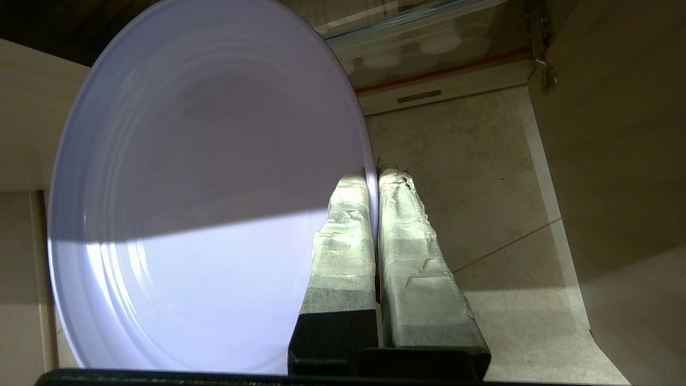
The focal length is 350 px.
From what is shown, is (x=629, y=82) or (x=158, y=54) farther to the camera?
(x=629, y=82)

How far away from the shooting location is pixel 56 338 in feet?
3.309

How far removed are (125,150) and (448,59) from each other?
1.488ft

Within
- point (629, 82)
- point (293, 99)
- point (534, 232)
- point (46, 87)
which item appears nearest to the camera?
point (293, 99)

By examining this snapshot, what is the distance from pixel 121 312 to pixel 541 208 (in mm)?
616

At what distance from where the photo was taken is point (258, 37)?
0.573ft

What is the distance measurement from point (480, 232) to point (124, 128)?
57.7 cm

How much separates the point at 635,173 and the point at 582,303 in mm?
402

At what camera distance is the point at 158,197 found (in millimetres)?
215

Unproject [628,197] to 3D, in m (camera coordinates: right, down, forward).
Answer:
(0.240, 0.002, 0.287)

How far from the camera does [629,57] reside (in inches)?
9.47

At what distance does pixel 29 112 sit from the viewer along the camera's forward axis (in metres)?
0.366

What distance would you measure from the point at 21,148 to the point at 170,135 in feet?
1.452

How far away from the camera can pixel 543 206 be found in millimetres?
593

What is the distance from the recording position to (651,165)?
0.792 ft

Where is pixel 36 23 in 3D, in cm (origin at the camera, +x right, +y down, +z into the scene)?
(-25.3, -14.2, 28.5)

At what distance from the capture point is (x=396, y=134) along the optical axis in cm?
68.1

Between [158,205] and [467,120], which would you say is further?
[467,120]

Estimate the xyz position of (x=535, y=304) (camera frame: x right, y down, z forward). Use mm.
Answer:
(336, 191, 598)

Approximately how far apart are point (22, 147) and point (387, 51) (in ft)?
1.748

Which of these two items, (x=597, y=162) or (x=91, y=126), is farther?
(x=597, y=162)

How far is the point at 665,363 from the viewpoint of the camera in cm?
28.8

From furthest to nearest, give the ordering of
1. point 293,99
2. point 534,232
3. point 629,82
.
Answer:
point 534,232 > point 629,82 > point 293,99
